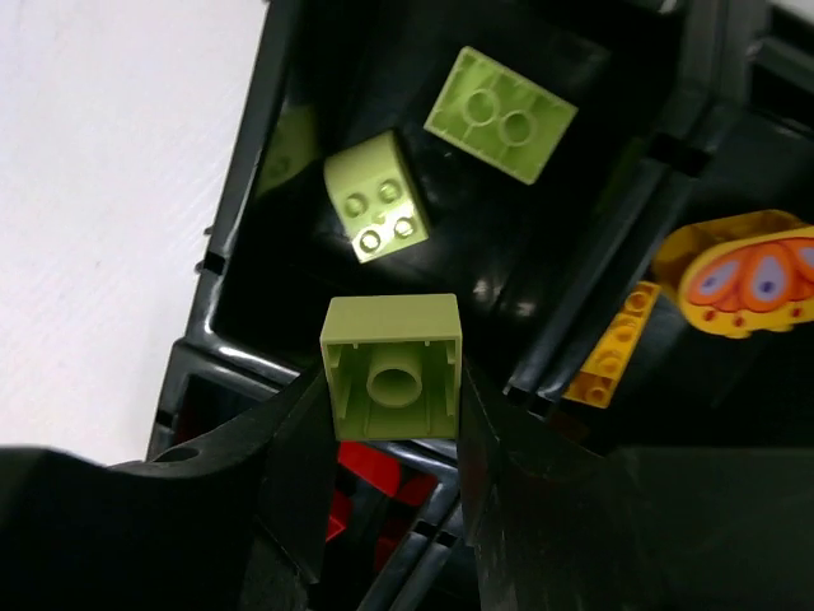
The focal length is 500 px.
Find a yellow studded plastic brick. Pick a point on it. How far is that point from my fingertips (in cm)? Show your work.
Where the fingertips would meet: at (398, 366), depth ≈ 14.9 cm
Yellow studded plastic brick: at (492, 113), depth ≈ 18.8 cm
Forward = object depth - fingertip depth = 18.8 - 14.9 = 3.9 cm
Right of the fingertips ≈ 3.4 cm
Down from the fingertips ≈ -9.0 cm
Distance = sqrt(forward^2 + right^2 + down^2) = sqrt(3.9^2 + 3.4^2 + (-9.0)^2) = 10.4 cm
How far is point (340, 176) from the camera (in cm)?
20.7
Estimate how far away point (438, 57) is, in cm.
20.5
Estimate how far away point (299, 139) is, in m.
0.178
